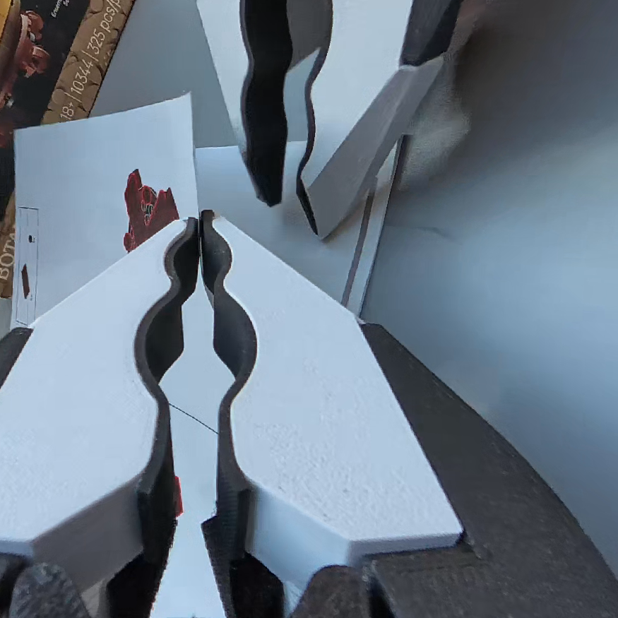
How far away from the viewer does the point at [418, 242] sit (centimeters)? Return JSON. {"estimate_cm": 16.2}
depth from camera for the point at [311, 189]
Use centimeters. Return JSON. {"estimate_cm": 15.5}
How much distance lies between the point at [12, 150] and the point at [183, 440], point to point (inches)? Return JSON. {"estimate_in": 7.0}
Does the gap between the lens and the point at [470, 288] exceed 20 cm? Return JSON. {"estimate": false}
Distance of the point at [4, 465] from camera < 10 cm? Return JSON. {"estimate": true}
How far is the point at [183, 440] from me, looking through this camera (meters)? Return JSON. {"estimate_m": 0.195}
